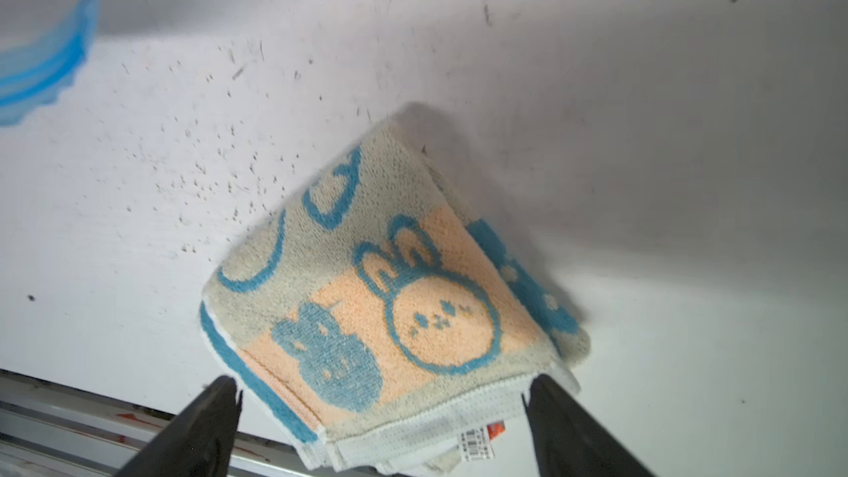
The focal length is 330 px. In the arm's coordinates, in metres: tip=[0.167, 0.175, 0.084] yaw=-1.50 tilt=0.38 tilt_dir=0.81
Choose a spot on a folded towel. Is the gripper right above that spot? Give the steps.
Folded towel: at (389, 300)
Spot straight below the gripper: (416, 307)
Error right in the image: about -0.012 m
Error up in the image: about 0.001 m
Image right, in the arm's axes = (cos(yaw), sin(yaw)) = (cos(-1.50), sin(-1.50)) = (0.071, -0.997)
Image up, in the arm's axes = (-sin(yaw), cos(yaw)) = (0.997, 0.071)
Move = error right * image right + error up * image up = -0.012 * (0.071, -0.997) + 0.001 * (0.997, 0.071) = (0.000, 0.012) m
New position = tip + move = (0.167, 0.175) + (0.000, 0.012) = (0.167, 0.187) m
Distance to move = sqrt(0.000^2 + 0.012^2) = 0.012 m
Lined up (within 0.02 m)? 0.012 < 0.02, so yes
